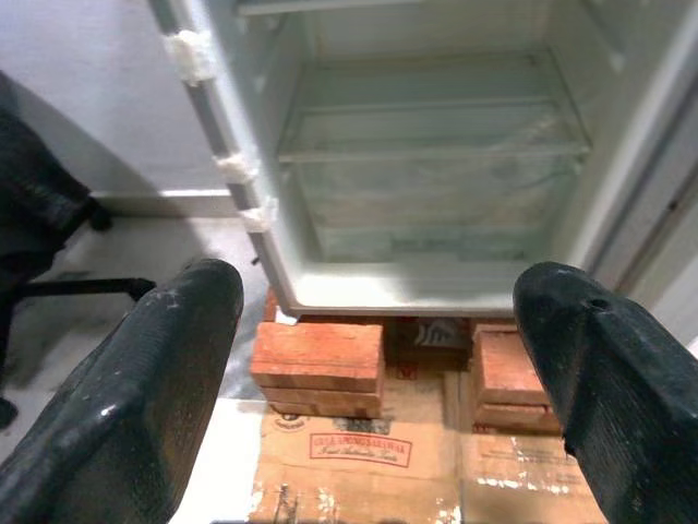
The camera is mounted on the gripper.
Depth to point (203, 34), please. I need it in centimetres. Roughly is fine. 37
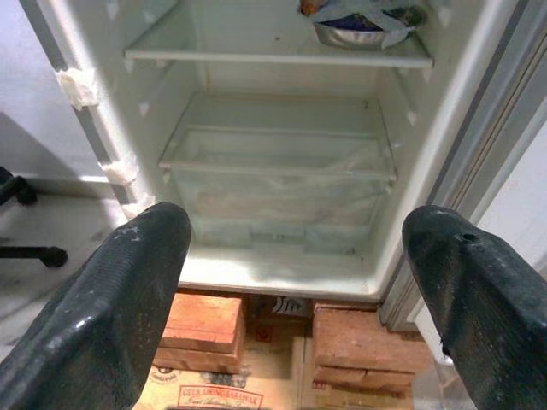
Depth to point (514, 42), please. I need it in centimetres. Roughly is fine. 29
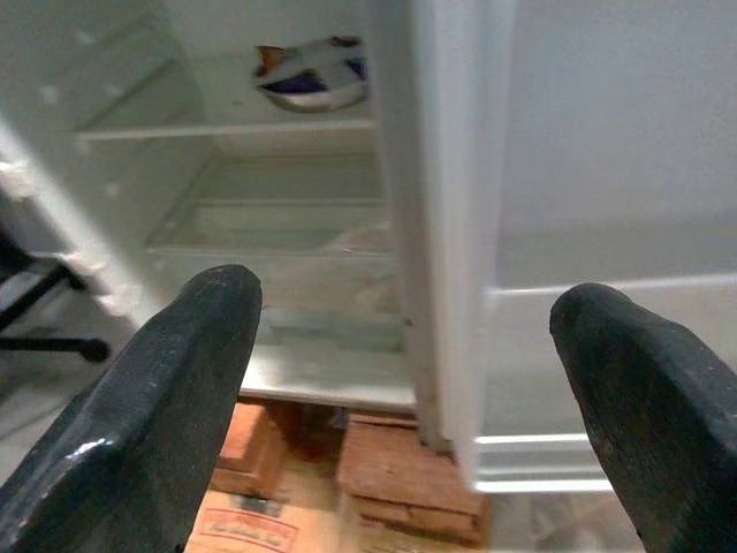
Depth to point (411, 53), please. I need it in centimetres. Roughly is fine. 27
